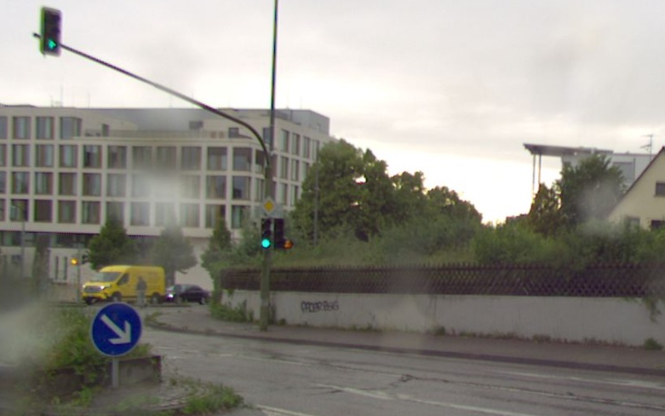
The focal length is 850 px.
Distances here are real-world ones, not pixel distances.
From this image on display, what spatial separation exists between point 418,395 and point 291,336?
1353 cm

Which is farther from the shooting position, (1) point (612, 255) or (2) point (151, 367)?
(1) point (612, 255)

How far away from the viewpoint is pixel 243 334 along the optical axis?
2510 cm

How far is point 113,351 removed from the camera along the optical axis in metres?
9.97

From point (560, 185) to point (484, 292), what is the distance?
58817mm

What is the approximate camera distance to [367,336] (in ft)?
73.5

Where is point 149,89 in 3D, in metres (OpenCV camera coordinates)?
(-4.29, -2.77, 22.07)

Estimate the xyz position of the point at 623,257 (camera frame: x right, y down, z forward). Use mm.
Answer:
(6139, 1005, 17241)

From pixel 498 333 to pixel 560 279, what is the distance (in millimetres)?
2178

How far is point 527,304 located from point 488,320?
1249mm

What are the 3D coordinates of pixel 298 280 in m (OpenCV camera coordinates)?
(-0.93, 2.14, 26.02)

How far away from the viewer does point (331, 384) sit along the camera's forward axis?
12.4 meters

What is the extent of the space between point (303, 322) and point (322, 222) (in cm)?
3355

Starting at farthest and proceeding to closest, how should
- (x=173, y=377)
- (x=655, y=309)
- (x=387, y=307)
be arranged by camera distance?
1. (x=387, y=307)
2. (x=655, y=309)
3. (x=173, y=377)

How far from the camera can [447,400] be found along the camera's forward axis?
1026 centimetres

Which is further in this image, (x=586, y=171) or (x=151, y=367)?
(x=586, y=171)

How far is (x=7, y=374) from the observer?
34.2 ft

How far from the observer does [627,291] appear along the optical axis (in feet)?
54.8

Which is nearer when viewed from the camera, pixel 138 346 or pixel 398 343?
pixel 138 346

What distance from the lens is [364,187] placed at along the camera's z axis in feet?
191

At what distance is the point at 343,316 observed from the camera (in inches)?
934

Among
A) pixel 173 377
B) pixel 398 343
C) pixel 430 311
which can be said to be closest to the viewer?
pixel 173 377

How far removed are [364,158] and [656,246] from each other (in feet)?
153
